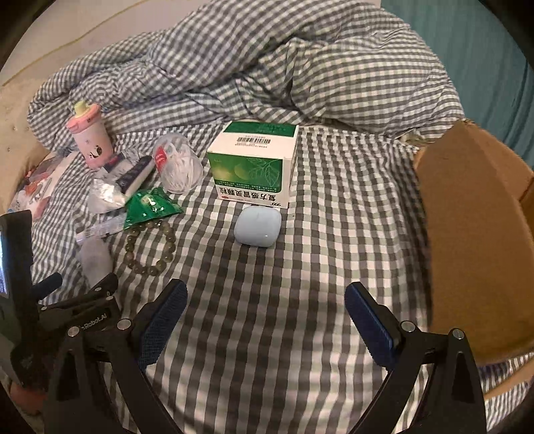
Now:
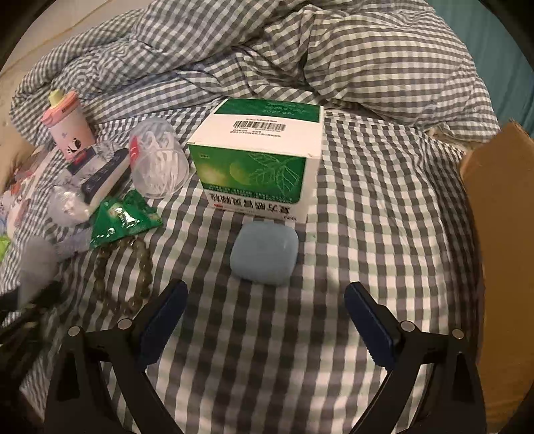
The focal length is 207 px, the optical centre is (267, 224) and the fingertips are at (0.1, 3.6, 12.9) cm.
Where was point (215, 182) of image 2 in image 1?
[224, 178]
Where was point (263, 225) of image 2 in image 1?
[257, 209]
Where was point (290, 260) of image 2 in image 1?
[276, 231]
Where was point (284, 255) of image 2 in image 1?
[271, 226]
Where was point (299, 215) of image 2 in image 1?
[282, 202]
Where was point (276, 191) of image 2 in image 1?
[265, 184]
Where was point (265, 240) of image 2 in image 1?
[258, 217]
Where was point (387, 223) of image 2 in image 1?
[351, 208]
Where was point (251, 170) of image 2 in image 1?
[248, 169]
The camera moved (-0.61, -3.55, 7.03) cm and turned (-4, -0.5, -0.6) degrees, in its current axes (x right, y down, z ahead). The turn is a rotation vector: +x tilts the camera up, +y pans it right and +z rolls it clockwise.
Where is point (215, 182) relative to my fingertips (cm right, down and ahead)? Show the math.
Same point in image 1: (224, 178)
Lens distortion: small
With the camera's turn undone = (224, 178) rotated by (4, 0.5, 0.6) degrees = (226, 162)
Parallax in y = 162 - 182 = -20 px
Pixels from centre = 162 - 224 = -62 px
Depth = (focal length * move down - pixels from centre * move ahead) / parallax = (207 * (-3.55) - (-62) * 7.03) / (-20) = (-734.85 - (-435.86)) / (-20) = -298.99 / (-20) = 14.9 cm
Right of the camera = (x - centre x) * depth / focal length = (215 - 267) * 14.9 / 207 = -3.7 cm
Down from the camera = (y - centre y) * depth / focal length = (182 - 224) * 14.9 / 207 = -3.0 cm
Offset = (right, down, depth) - fingertips = (-3.7, -3.0, 14.9) - (0.1, 3.6, 12.9) = (-3.8, -6.6, 2.0) cm
Between the fingers? no
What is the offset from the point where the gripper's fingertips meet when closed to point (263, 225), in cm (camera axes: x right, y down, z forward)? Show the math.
Same point in image 1: (257, 209)
Lens distortion: small
With the camera's turn undone = (257, 209) rotated by (4, 0.5, 0.6) degrees = (259, 194)
Parallax in y = 194 - 225 = -31 px
Pixels from centre = 194 - 224 = -30 px
Depth = (focal length * move down - pixels from centre * move ahead) / parallax = (207 * (-3.55) - (-30) * 7.03) / (-31) = (-734.85 - (-210.9)) / (-31) = -523.95 / (-31) = 16.9 cm
Right of the camera = (x - centre x) * depth / focal length = (263 - 267) * 16.9 / 207 = -0.3 cm
Down from the camera = (y - centre y) * depth / focal length = (225 - 224) * 16.9 / 207 = 0.1 cm
Offset = (right, down, depth) - fingertips = (-0.3, 0.1, 16.9) - (0.1, 3.6, 12.9) = (-0.4, -3.5, 4.0) cm
Between the fingers? no
